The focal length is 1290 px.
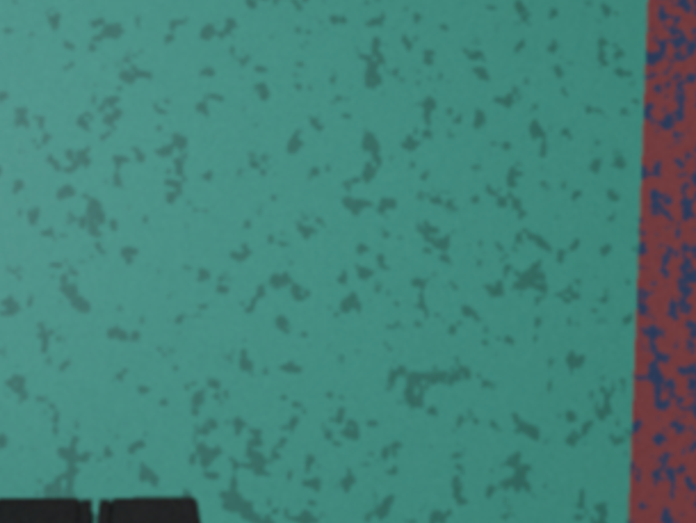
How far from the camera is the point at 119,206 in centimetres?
18.1

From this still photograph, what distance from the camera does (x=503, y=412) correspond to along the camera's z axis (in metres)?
0.20

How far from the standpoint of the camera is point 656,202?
0.702 ft

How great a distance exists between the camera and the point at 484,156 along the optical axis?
202mm

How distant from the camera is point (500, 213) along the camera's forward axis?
201 millimetres

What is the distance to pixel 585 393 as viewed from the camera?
202mm
